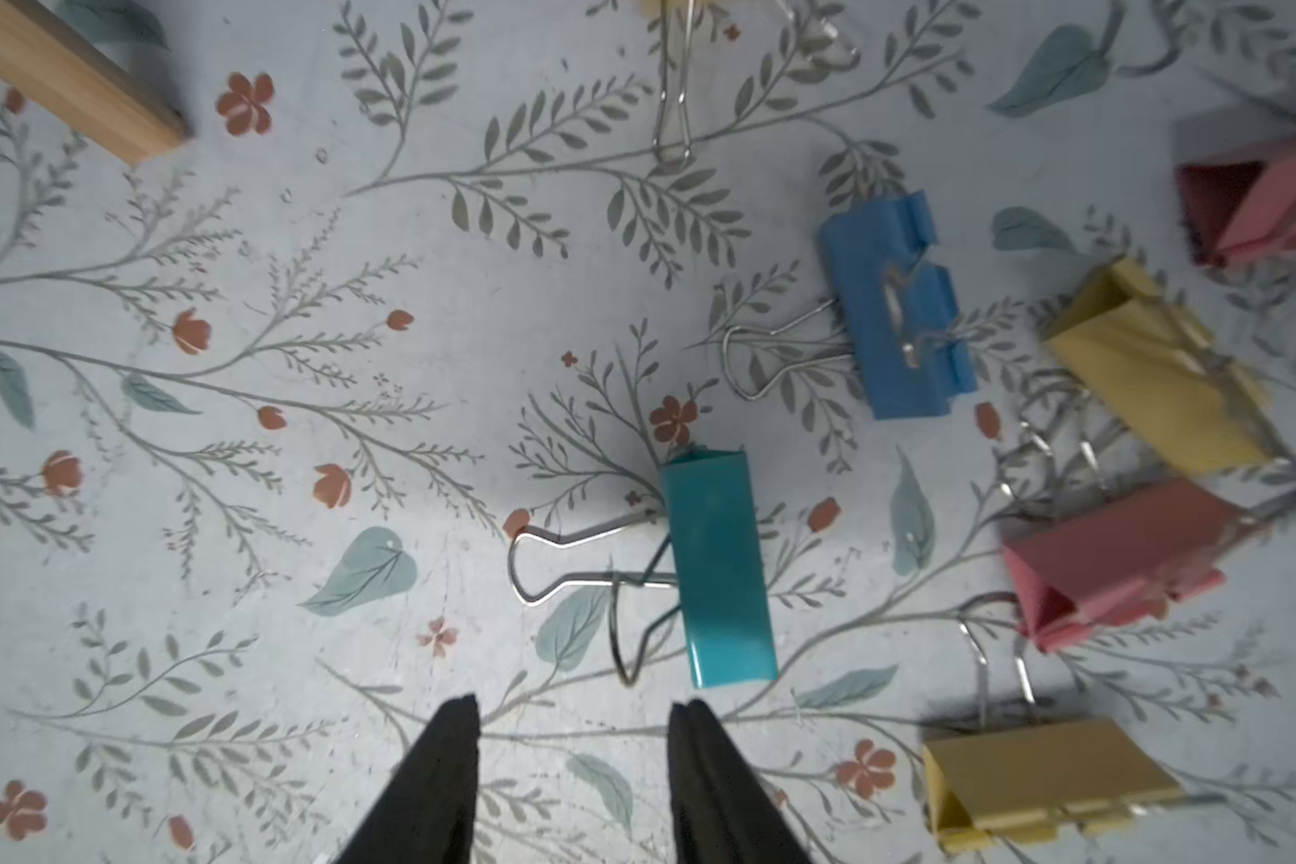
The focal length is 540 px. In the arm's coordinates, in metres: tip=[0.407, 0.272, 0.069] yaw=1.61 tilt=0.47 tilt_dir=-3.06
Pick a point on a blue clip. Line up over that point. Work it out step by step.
Blue clip: pixel (893, 315)
Where the gripper would land: (588, 613)
Gap right in the picture: about 0.078 m
Gap up in the picture: about 0.076 m
Picture right, in the arm's axes = (cos(yaw), sin(yaw)) = (cos(1.61), sin(1.61)) = (-0.039, 0.999)
Picture up, in the arm's axes = (-sin(yaw), cos(yaw)) = (-0.999, -0.039)
Move = gap right * picture right + gap up * picture up = 0.078 * (-0.039, 0.999) + 0.076 * (-0.999, -0.039) = (-0.079, 0.075) m
Target = tip + move = (0.407, 0.272) + (-0.079, 0.075) = (0.328, 0.347) m
Distance to move = sqrt((-0.079)^2 + 0.075^2) = 0.109 m
Lined up before moving (within 0.02 m)? 0.109 >= 0.02, so no
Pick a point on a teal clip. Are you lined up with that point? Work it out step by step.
Teal clip: pixel (716, 565)
Where the gripper would land: (588, 613)
Gap right in the picture: about 0.030 m
Gap up in the picture: about 0.019 m
Picture right, in the arm's axes = (cos(yaw), sin(yaw)) = (cos(1.61), sin(1.61)) = (-0.039, 0.999)
Picture up, in the arm's axes = (-sin(yaw), cos(yaw)) = (-0.999, -0.039)
Move = gap right * picture right + gap up * picture up = 0.030 * (-0.039, 0.999) + 0.019 * (-0.999, -0.039) = (-0.020, 0.029) m
Target = tip + move = (0.407, 0.272) + (-0.020, 0.029) = (0.387, 0.301) m
Distance to move = sqrt((-0.020)^2 + 0.029^2) = 0.035 m
Lined up (within 0.02 m)? 0.035 >= 0.02, so no
